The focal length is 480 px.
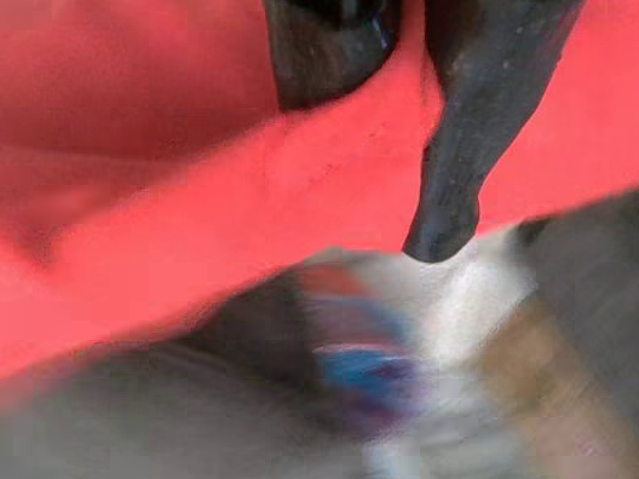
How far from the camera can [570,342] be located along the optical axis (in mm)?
749

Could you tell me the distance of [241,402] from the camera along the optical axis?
334mm

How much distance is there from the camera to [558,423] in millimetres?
885

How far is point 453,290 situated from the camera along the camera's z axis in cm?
100.0

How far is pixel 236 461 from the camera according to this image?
12.44 inches

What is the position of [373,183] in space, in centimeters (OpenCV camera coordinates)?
(0.8, -0.8, 6.7)

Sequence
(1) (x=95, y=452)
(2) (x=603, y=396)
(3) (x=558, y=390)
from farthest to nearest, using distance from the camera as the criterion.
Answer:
1. (3) (x=558, y=390)
2. (2) (x=603, y=396)
3. (1) (x=95, y=452)

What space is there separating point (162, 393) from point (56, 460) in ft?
0.262

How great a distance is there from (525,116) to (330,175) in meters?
0.026

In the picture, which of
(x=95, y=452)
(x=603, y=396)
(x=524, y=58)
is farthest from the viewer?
(x=603, y=396)

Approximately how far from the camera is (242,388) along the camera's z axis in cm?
34.2

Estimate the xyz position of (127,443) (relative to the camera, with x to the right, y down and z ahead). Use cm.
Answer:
(-12.2, 13.0, 30.5)

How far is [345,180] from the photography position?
6.6cm

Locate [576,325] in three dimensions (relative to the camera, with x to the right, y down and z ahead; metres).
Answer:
(0.420, 0.142, 0.749)

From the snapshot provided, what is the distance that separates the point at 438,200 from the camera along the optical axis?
7.4 centimetres

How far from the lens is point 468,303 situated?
1.032m

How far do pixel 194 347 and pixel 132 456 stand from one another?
0.272ft

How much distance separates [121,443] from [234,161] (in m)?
0.304

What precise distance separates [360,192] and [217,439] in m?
0.294

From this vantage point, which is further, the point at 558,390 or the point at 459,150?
the point at 558,390

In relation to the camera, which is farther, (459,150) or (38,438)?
(38,438)

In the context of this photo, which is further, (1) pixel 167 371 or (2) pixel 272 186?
(1) pixel 167 371

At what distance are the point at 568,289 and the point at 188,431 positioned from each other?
687 mm
